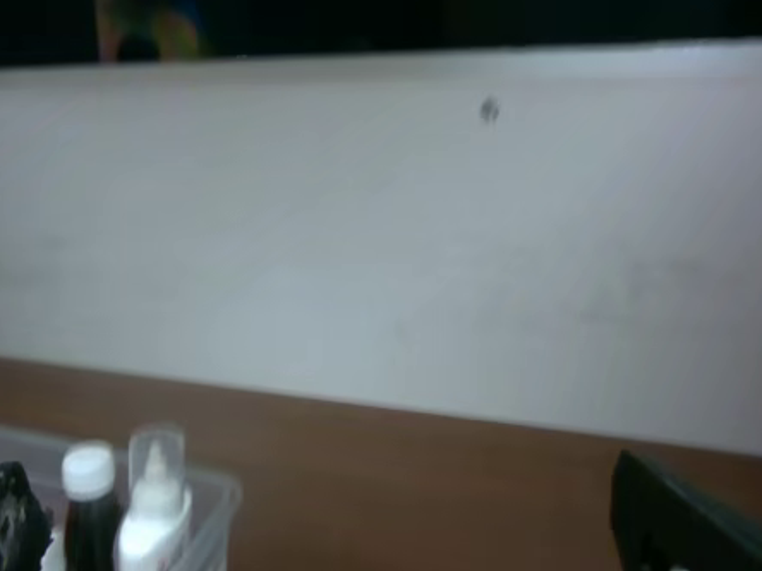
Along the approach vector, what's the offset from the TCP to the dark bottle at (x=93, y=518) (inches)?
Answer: 7.0 in ahead.
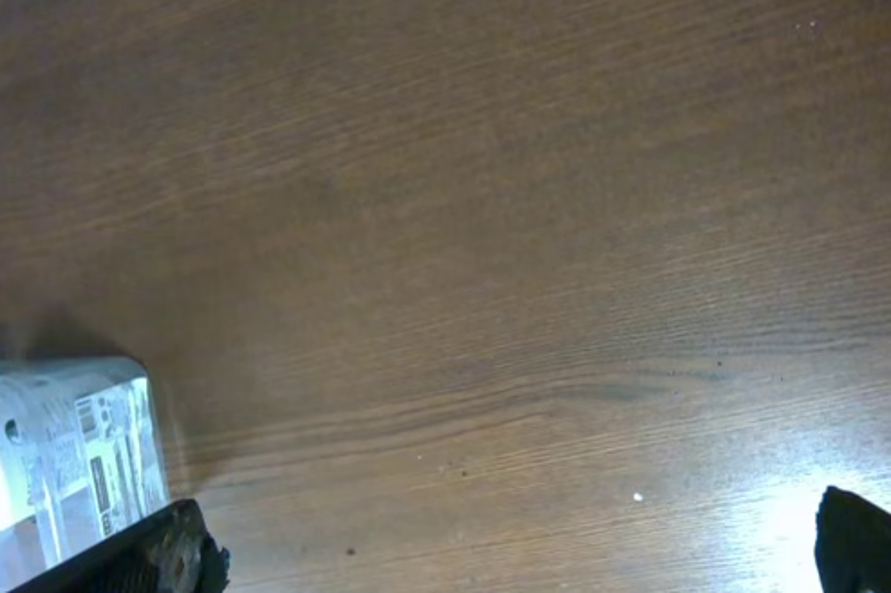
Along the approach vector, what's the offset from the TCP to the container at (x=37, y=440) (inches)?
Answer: 6.4 in ahead.
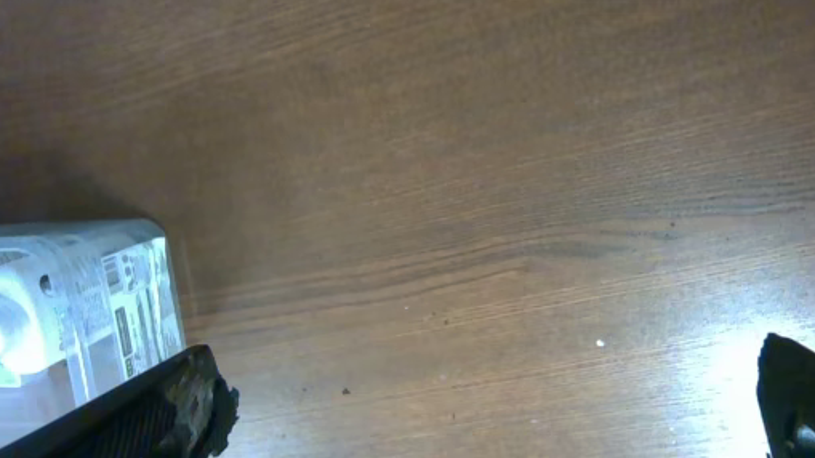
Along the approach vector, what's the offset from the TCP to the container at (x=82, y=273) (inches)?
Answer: 6.9 in ahead.
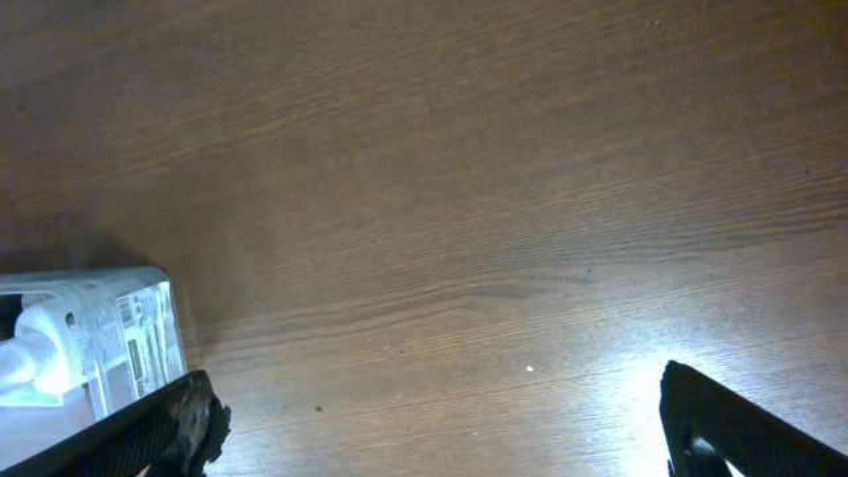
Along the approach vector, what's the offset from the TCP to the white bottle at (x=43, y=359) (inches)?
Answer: 5.5 in ahead.
